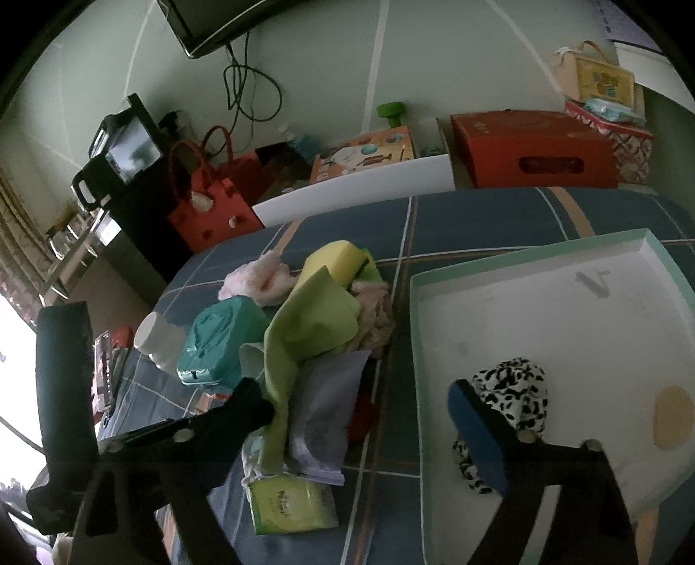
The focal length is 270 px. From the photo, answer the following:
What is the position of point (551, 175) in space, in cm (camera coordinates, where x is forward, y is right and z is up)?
(34.4, 36.5, 24.1)

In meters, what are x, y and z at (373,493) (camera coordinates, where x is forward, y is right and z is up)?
(0.154, 0.015, -0.131)

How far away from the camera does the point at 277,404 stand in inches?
6.78

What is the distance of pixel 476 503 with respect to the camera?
0.12 meters

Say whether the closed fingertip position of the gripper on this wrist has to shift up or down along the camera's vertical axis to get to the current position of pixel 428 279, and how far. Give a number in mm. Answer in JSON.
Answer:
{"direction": "up", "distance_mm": 60}

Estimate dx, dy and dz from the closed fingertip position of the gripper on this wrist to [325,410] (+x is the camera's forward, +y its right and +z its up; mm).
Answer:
(38, -18, -32)

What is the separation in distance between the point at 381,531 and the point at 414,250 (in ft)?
0.90

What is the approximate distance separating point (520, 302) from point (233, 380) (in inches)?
9.57

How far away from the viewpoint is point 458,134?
449 millimetres

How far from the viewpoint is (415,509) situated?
13.7 cm

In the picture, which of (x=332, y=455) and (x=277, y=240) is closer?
(x=332, y=455)

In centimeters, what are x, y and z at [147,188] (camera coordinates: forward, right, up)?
(53.9, -58.1, 33.5)

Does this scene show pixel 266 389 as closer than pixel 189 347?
Yes

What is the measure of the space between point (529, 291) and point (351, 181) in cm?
34.8

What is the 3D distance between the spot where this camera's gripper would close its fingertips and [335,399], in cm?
5.0

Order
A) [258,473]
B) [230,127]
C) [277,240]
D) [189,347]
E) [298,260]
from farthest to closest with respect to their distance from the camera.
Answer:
[230,127] → [277,240] → [298,260] → [189,347] → [258,473]

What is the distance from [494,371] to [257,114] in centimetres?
83.4

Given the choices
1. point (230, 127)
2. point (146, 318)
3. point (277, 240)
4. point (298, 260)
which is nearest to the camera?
point (146, 318)

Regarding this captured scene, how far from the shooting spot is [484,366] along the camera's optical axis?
18.2cm

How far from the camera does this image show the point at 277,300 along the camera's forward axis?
11.49 inches

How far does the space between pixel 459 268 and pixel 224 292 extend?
0.32 meters

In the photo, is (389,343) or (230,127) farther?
(230,127)

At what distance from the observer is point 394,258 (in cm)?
29.7

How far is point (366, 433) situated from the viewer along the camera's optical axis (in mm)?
186

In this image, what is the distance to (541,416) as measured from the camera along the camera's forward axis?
0.12 metres

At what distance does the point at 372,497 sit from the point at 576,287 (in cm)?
24.7

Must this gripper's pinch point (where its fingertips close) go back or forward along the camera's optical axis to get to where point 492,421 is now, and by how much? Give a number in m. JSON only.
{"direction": "back", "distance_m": 0.057}
